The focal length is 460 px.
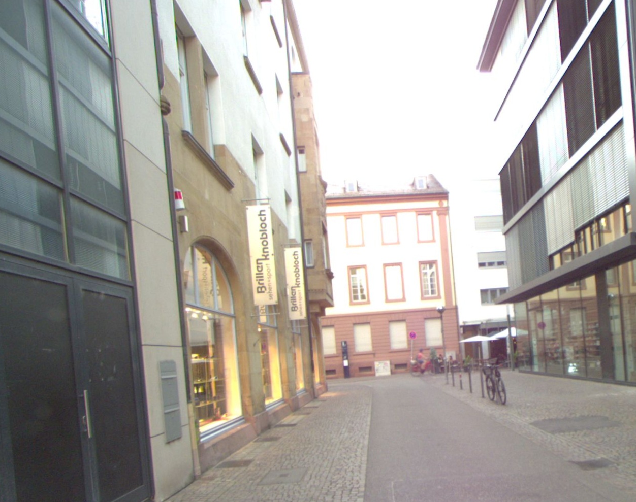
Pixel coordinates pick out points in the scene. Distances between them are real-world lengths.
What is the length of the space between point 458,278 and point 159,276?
102 ft

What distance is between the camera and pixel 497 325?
33.5 metres

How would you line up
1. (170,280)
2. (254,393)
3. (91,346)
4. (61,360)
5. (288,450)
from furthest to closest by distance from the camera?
(254,393) → (288,450) → (170,280) → (91,346) → (61,360)

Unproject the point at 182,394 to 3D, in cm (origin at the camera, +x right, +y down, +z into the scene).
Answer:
(-172, 188, 632)

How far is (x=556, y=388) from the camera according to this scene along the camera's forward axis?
1396 centimetres

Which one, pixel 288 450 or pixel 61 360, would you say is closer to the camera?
pixel 61 360

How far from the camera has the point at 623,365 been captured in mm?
12441

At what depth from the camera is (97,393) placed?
15.6 feet

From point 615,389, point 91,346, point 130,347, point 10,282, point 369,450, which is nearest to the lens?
point 10,282

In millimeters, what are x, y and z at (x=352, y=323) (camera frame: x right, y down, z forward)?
(2733, 5400, 35102)

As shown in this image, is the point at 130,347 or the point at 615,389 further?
the point at 615,389

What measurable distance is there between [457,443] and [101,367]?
5673mm

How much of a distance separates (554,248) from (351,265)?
2010cm

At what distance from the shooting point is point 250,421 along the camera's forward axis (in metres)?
9.47

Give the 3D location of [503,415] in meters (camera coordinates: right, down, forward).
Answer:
(4.49, 3.91, 10.17)

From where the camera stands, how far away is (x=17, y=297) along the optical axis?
160 inches

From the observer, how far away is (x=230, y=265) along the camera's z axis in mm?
9670

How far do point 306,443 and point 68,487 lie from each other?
5.47 metres

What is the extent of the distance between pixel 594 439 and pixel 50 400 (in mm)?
7437

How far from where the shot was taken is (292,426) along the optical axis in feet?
36.9

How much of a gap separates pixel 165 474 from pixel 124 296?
206cm

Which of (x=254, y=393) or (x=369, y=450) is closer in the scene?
(x=369, y=450)

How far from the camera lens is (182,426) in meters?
6.14
